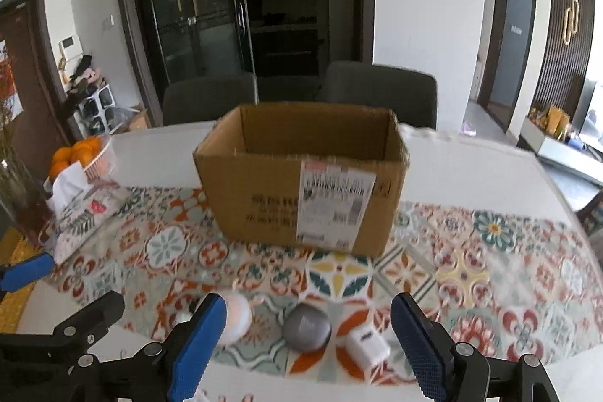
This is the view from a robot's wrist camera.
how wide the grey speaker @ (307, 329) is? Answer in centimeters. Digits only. 5.4
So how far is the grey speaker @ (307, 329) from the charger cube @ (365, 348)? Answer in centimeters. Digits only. 6.6
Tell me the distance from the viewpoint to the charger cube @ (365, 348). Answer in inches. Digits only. 8.9
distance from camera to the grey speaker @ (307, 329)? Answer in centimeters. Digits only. 25.8
